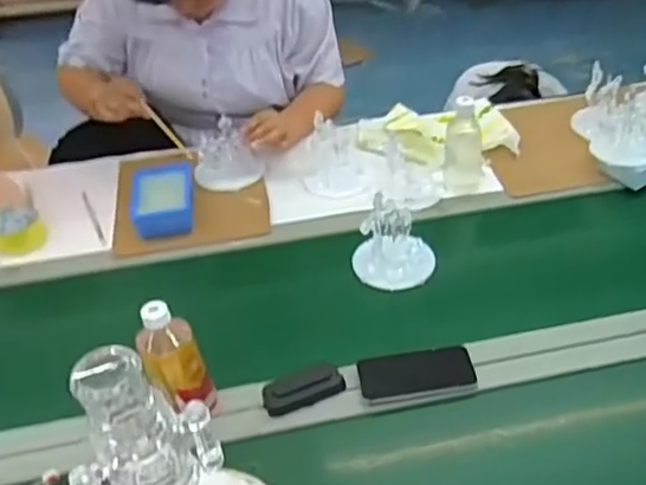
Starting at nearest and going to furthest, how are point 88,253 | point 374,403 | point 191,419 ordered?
1. point 191,419
2. point 374,403
3. point 88,253

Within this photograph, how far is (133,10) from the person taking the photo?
4.585 ft

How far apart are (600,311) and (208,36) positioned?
0.968 m

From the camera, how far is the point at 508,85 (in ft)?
6.177

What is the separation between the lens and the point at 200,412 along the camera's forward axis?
26.05 inches

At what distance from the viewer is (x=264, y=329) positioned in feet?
5.397

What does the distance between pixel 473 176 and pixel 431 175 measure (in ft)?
0.300

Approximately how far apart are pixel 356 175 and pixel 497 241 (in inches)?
13.49

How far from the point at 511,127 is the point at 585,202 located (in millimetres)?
216

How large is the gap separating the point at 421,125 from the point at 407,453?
0.740 m

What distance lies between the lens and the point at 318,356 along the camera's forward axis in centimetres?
161.6

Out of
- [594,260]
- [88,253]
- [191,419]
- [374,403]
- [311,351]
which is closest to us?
[191,419]

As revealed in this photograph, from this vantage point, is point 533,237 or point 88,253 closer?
point 88,253

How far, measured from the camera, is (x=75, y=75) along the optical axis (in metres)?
1.478

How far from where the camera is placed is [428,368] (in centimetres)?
95.3

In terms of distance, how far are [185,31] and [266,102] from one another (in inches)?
7.86

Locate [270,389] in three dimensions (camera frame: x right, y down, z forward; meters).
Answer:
(-0.070, 0.199, 0.950)

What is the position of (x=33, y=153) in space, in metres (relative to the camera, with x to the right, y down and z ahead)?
(-0.734, -0.224, 1.920)

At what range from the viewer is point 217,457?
2.328ft

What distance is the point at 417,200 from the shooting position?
4.172ft

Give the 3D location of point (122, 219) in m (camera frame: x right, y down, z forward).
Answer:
(-0.341, -0.037, 1.261)

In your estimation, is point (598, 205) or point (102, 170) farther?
point (102, 170)

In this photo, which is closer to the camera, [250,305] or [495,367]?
[495,367]
